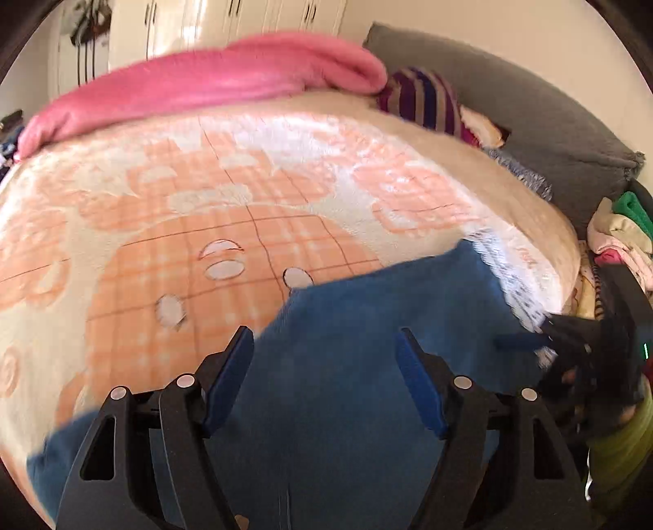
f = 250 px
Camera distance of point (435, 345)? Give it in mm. 191 millimetres
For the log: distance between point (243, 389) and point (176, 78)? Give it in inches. 31.0 inches
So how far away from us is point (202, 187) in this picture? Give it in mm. 285 millimetres
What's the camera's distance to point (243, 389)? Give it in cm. 13.6 centimetres
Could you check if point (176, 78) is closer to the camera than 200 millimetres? No
